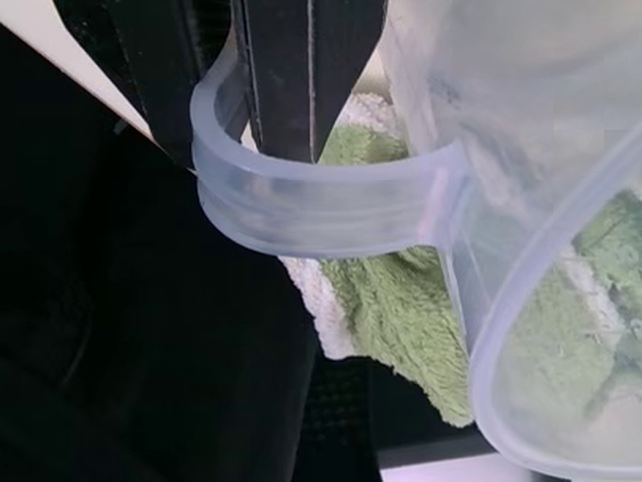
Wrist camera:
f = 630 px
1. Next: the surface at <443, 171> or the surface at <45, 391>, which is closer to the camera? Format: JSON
{"result": "surface at <443, 171>"}
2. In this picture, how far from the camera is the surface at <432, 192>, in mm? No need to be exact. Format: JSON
{"result_mm": 76}
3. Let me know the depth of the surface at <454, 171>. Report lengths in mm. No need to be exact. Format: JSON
{"result_mm": 74}
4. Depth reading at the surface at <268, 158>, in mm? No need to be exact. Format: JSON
{"result_mm": 73}
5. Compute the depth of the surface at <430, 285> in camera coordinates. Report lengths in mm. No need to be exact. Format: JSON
{"result_mm": 191}
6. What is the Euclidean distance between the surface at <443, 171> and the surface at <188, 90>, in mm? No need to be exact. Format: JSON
{"result_mm": 31}
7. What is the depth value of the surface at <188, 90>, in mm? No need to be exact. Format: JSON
{"result_mm": 70}
